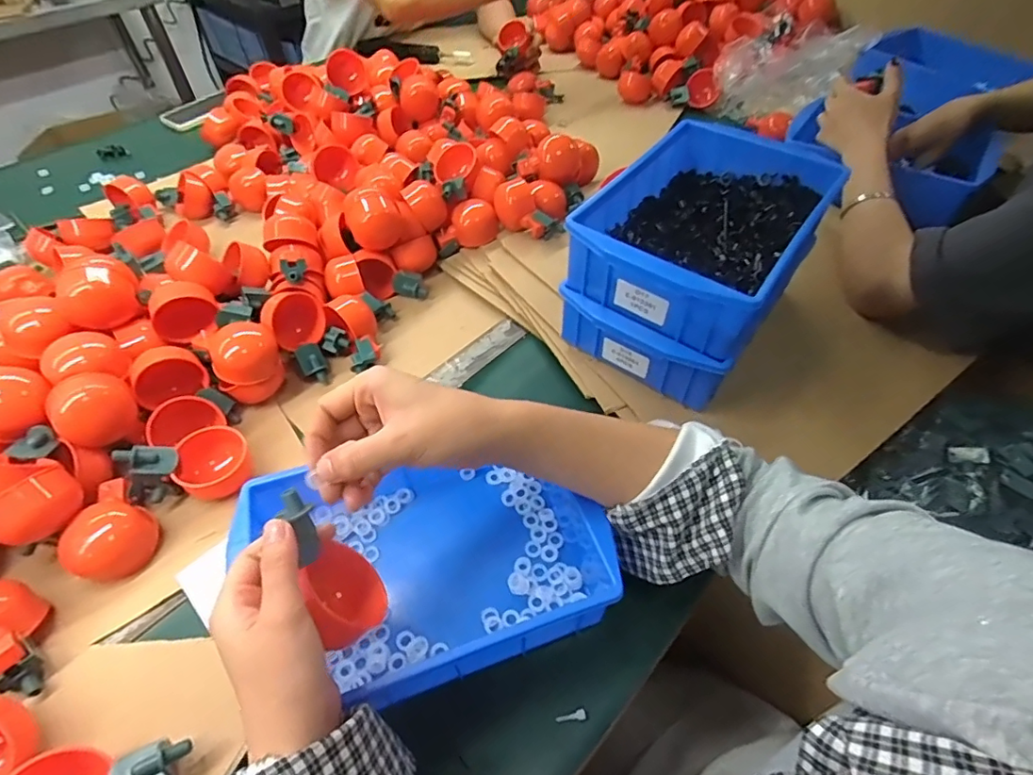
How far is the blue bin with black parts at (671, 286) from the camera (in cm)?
51.1
